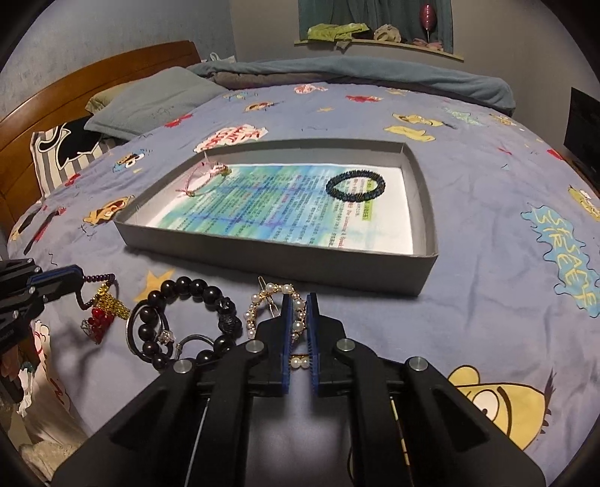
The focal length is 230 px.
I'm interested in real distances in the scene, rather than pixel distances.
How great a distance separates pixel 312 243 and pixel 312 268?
4.5 cm

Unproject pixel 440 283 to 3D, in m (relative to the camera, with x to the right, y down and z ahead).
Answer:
(0.098, 0.026, 0.134)

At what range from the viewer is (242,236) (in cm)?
19.8

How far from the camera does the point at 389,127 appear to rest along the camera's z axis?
0.39 metres

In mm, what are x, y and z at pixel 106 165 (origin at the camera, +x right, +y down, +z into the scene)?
(-594, -252, 506)

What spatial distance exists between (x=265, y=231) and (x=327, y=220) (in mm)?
54

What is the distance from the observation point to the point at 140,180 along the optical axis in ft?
1.20

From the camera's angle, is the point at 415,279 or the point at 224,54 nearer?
the point at 415,279

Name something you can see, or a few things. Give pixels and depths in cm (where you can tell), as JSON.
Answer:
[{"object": "big black bead bracelet", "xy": [195, 318]}, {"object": "dark braided bracelet", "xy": [355, 185]}, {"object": "grey tray", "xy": [424, 209], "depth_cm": 14.8}, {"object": "bedspread", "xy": [469, 299], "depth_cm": 12.0}, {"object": "round pearl hair clip", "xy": [276, 309]}, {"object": "dark maroon bead bracelet", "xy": [99, 277]}]

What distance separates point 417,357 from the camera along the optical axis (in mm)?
68

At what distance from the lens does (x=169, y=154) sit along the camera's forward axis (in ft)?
1.41

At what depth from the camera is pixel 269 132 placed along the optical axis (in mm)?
427

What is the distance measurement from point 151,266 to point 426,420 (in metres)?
0.23

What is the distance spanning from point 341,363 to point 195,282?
123mm

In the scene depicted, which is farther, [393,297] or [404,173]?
[404,173]

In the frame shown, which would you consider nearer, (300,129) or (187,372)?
(187,372)

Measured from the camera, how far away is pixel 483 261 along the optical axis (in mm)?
140

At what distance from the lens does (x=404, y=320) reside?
119 millimetres
